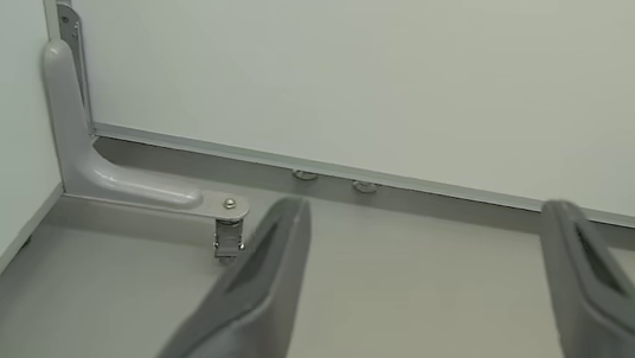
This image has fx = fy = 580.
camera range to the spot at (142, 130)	853 millimeters
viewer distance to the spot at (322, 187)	922 millimeters
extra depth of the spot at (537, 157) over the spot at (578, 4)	118 millimeters
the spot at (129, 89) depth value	821 millimeters
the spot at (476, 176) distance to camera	828 millimeters
